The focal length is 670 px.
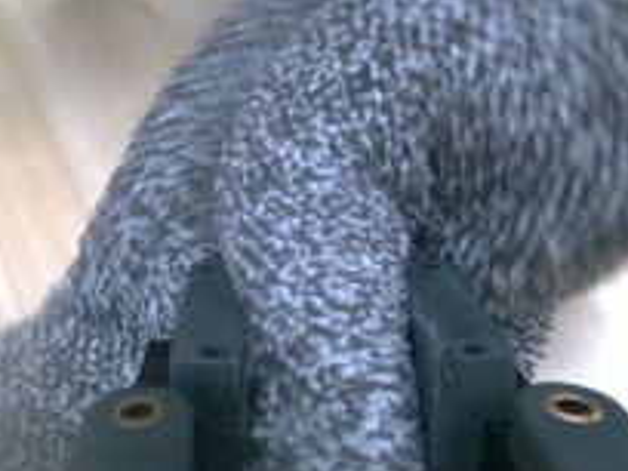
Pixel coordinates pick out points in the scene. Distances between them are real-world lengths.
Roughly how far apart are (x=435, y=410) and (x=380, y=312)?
0.042 ft

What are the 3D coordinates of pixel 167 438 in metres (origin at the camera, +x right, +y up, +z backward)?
(-0.014, -0.019, -0.060)

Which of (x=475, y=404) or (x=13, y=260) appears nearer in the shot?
(x=475, y=404)

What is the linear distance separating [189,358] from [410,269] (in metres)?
0.031

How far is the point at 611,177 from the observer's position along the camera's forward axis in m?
0.081

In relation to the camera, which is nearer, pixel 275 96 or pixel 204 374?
pixel 204 374

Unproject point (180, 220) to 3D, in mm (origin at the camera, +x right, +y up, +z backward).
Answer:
(-20, 2, -97)

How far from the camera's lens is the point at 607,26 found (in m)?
0.079

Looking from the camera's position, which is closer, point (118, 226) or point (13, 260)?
point (118, 226)

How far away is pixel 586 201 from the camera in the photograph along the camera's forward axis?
0.083 meters

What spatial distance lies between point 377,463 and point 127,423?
0.025 metres

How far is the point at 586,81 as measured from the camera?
79 millimetres

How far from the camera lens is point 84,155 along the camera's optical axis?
0.510ft

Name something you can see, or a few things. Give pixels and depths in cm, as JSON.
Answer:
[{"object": "grey speckled cloth", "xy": [404, 189], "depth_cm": 8.7}]

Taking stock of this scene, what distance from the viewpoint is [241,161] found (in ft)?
0.292

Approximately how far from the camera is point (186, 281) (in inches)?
3.74

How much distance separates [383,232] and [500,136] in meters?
0.018

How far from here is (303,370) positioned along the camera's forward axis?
0.072 metres
